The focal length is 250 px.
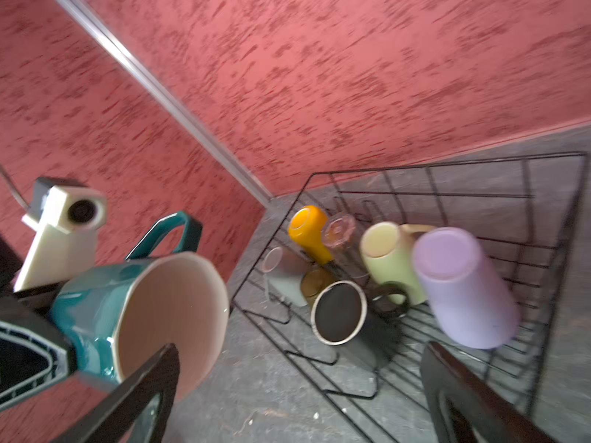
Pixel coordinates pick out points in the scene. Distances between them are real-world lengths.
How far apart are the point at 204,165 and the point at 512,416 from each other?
2.925ft

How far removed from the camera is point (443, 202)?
461mm

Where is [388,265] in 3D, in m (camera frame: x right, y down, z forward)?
(0.120, 0.053, 0.322)

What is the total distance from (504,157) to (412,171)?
164mm

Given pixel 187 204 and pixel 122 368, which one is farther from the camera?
pixel 187 204

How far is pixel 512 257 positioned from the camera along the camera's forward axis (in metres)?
0.341

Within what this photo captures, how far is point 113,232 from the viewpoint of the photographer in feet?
2.161

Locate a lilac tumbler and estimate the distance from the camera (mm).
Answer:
(464,292), 233 mm

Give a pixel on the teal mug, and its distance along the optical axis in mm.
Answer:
(99,306), 138 mm

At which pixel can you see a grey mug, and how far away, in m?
(279, 276), 0.450 m

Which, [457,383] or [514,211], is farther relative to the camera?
[514,211]

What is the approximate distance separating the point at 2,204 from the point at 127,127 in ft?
1.025

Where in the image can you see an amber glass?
(314, 281)

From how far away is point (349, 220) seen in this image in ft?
1.399

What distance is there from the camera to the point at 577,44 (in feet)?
1.095

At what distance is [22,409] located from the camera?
0.531 m

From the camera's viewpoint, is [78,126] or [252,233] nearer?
[78,126]

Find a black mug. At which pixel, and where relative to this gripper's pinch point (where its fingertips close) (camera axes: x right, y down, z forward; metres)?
(340,312), offset (0.056, 0.060, 0.225)

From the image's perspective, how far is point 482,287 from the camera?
231 mm

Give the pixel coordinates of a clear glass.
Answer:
(338, 232)

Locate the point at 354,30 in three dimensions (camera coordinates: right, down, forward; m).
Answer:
(0.102, -0.309, 0.426)

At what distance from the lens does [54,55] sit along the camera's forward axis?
596mm

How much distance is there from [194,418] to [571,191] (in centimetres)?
77.5
